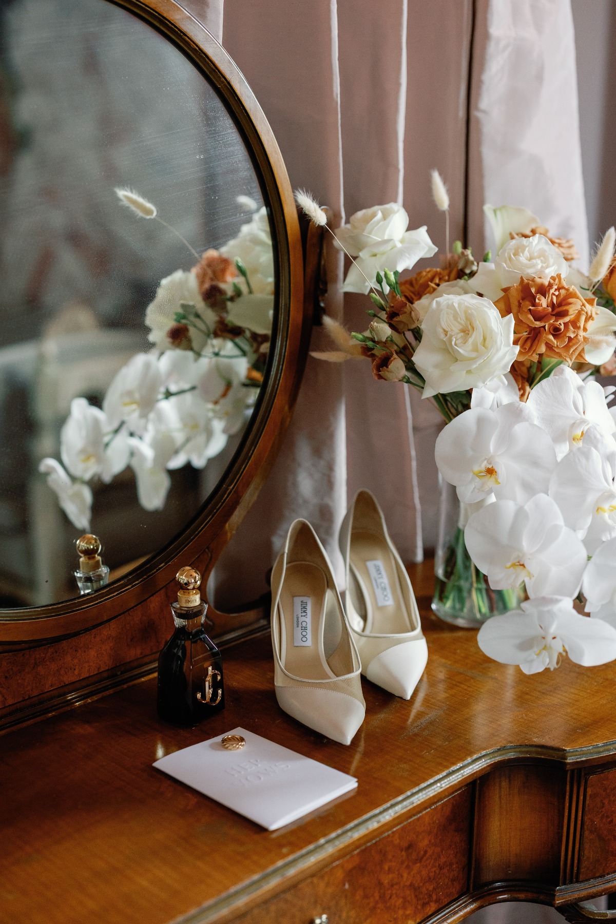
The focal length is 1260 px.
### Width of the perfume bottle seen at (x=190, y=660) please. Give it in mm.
48 mm

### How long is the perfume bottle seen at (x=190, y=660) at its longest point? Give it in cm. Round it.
12 cm

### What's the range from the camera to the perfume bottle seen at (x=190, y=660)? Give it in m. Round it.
0.95 m

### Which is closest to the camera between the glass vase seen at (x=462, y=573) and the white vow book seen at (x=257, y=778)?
The white vow book

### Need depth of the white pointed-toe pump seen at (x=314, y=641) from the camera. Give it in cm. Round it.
104 cm

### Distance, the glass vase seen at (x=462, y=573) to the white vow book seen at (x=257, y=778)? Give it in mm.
324 mm

